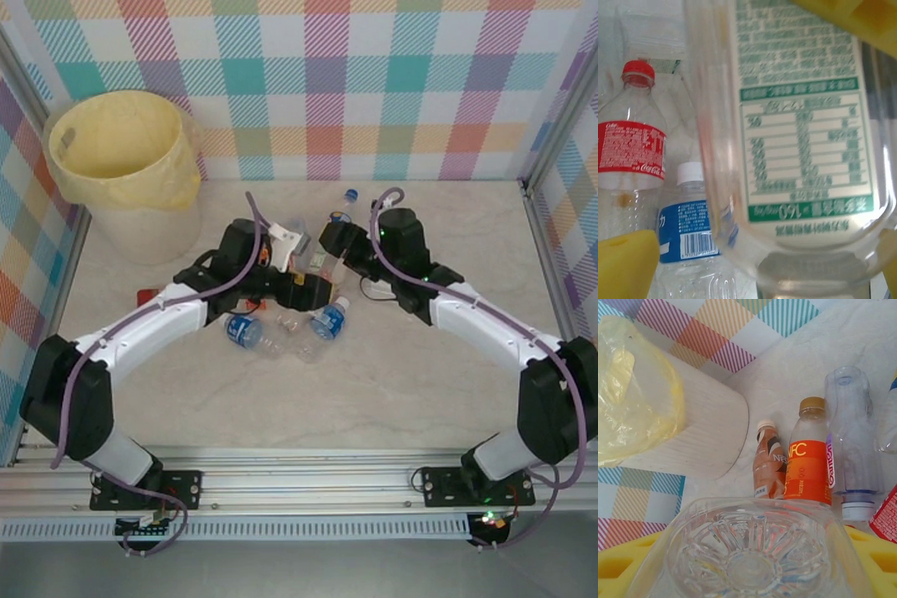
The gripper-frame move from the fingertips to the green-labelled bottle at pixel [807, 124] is 0.4in to the right, 2.1in up and 0.5in back.
